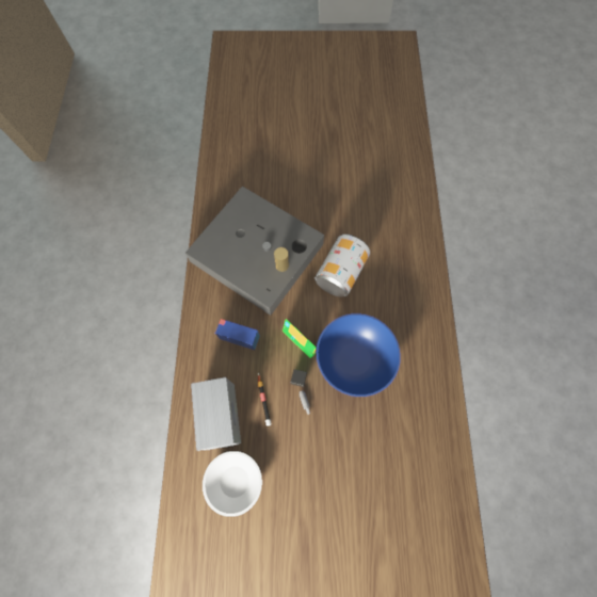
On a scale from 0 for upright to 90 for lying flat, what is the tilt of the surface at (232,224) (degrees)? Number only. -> 89
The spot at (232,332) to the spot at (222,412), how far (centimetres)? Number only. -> 15.6
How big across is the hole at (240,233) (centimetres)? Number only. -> 2.0
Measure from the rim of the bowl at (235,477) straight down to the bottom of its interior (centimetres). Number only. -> 2.5
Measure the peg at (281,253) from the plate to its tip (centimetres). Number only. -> 5.4
